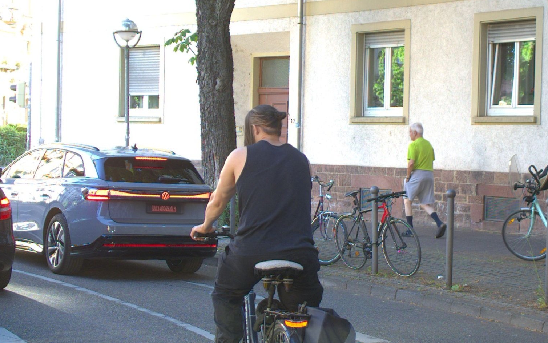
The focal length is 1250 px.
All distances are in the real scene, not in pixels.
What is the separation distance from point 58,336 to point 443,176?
10.3 m

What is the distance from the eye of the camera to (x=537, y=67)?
66.6ft

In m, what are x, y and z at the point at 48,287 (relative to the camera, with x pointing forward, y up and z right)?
(13.23, -1.22, -2.40)

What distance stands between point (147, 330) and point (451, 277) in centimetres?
514

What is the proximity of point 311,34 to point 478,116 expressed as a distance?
14.6 ft

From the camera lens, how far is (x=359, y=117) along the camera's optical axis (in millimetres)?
22849

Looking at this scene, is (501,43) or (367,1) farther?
(367,1)

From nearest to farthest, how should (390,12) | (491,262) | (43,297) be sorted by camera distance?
(43,297) → (491,262) → (390,12)

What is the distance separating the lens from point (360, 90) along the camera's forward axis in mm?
22830

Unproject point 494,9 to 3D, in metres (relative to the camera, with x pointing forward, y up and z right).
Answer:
(20.24, 2.61, 3.59)

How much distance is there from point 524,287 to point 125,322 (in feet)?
15.5

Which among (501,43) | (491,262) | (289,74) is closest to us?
(491,262)

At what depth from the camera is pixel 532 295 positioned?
12.7 metres

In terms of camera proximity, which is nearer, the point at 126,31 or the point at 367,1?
the point at 367,1

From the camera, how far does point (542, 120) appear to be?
759 inches

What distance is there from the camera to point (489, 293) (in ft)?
42.3

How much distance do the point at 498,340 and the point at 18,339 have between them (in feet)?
12.9

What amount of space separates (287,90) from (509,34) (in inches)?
247

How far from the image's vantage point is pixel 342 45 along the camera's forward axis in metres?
23.2

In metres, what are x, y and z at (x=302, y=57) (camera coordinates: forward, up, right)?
(23.98, 2.18, 0.56)

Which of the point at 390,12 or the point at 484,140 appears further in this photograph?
the point at 390,12

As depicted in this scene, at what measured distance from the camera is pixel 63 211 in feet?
48.6

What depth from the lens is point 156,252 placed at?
1401cm
